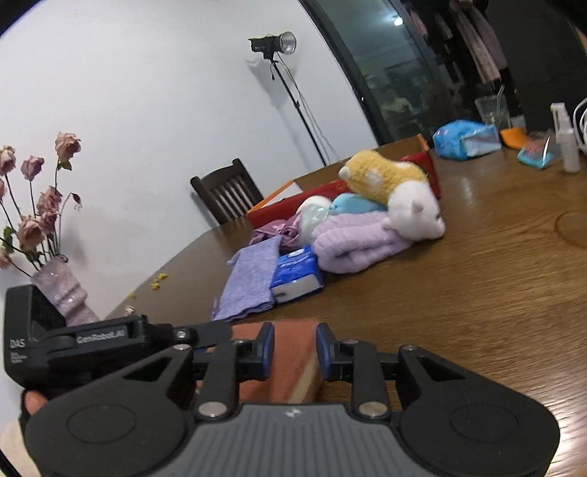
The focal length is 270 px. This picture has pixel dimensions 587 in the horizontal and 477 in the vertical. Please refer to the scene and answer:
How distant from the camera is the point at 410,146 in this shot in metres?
0.501

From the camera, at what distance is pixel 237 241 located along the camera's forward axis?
2.175ft

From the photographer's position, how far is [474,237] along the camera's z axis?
8.95 inches

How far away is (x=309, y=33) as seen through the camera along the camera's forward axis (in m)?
1.471

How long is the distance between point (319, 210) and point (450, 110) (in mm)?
1532

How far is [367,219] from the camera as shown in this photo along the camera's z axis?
285mm

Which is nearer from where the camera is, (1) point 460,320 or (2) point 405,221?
(1) point 460,320

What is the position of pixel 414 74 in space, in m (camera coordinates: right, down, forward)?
(0.891, -1.422, 1.515)

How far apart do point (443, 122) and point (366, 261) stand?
5.173ft

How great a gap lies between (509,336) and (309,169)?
6.980 feet

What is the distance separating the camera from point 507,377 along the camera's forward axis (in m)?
0.106

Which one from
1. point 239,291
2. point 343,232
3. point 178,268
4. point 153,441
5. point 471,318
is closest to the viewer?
point 153,441

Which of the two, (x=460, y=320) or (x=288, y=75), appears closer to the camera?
(x=460, y=320)

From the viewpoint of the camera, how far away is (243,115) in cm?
153.6

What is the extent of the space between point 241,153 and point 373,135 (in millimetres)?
1007

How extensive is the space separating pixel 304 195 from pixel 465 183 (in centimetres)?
25.8

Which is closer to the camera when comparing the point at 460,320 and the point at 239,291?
the point at 460,320

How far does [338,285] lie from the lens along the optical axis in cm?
27.7

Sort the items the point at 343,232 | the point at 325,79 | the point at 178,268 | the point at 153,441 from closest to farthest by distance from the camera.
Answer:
the point at 153,441
the point at 343,232
the point at 178,268
the point at 325,79

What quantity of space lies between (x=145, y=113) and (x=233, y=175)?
54.9 centimetres

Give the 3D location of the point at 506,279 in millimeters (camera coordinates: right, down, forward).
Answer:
(162, 10, 162)

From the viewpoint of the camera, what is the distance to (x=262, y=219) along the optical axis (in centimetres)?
48.1

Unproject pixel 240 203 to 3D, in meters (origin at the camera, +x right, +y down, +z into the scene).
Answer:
(-0.263, -0.306, 1.290)
